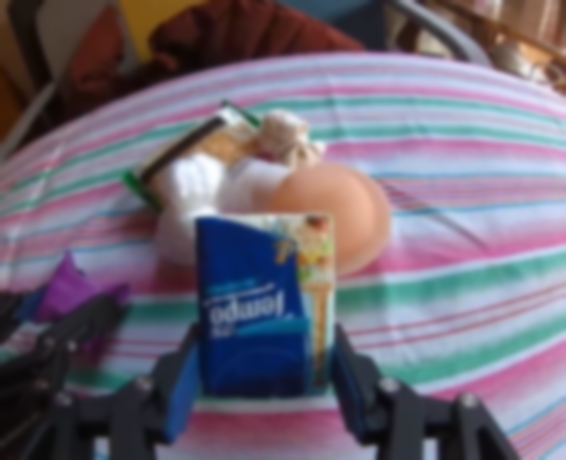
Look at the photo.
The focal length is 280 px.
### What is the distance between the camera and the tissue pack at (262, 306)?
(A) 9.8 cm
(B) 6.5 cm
(A) 9.8 cm

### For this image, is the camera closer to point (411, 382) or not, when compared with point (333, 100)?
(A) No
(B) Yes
(B) Yes

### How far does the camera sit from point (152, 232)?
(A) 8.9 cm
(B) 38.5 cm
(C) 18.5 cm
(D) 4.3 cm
(C) 18.5 cm

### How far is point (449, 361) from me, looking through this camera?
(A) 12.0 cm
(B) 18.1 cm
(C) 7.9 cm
(A) 12.0 cm

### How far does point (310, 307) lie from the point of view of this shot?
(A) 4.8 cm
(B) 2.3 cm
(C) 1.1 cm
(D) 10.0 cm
(D) 10.0 cm

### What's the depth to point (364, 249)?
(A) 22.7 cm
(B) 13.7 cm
(B) 13.7 cm

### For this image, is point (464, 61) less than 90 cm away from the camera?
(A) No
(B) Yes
(B) Yes

